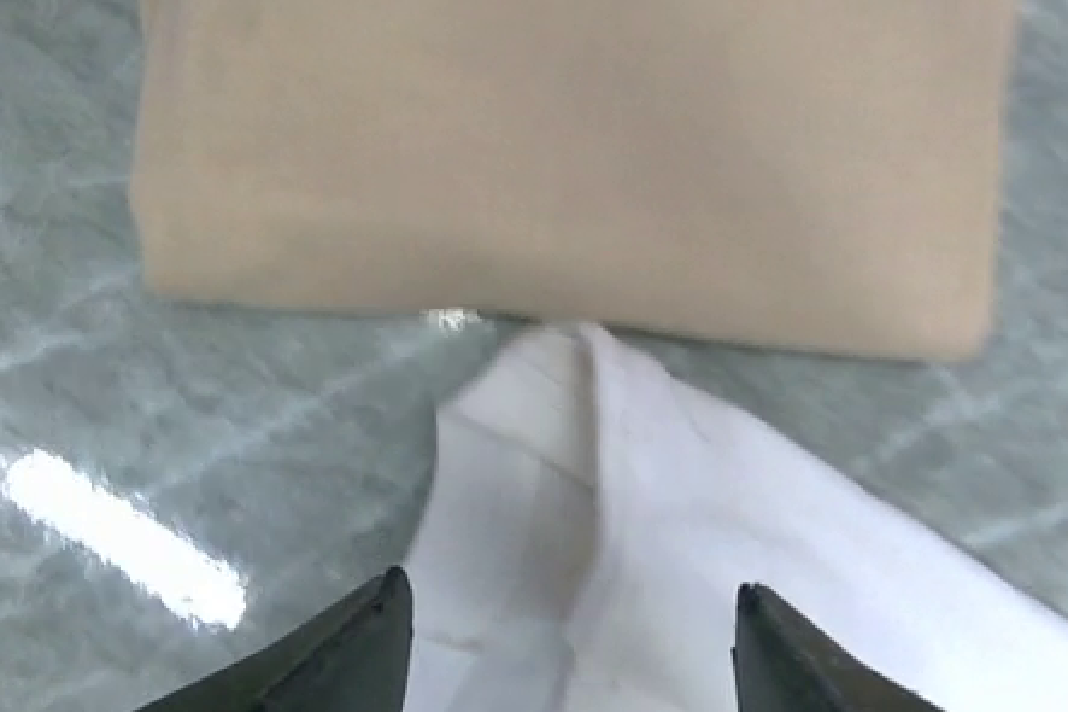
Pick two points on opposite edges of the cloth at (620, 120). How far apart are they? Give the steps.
Actual span ≈ 22.7 cm
Edges: (140, 108), (1000, 131)
Apparent span = √((1000 - 140)² + (131 - 108)²) = 860 px
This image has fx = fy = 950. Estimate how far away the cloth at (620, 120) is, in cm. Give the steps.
Depth = focal length × actual span / apparent span = 950 × 22.7 / 860 = 25.1 cm
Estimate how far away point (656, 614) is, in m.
0.290
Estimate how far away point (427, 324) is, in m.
0.260
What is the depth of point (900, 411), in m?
0.303
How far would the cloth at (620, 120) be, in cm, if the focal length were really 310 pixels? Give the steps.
Depth = focal length × actual span / apparent span = 310 × 22.7 / 860 = 8.2 cm
